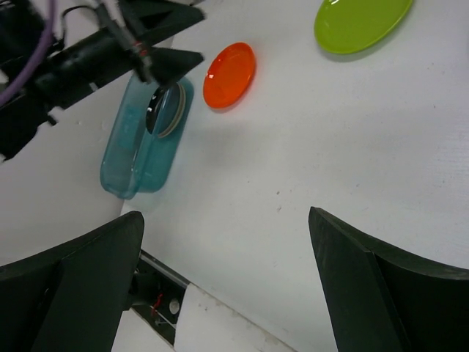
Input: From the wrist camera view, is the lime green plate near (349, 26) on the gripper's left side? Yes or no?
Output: No
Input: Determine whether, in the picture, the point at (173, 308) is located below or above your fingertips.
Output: Below
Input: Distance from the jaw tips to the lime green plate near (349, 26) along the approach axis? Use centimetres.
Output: 38.6
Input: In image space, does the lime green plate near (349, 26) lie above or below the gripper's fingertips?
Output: Above
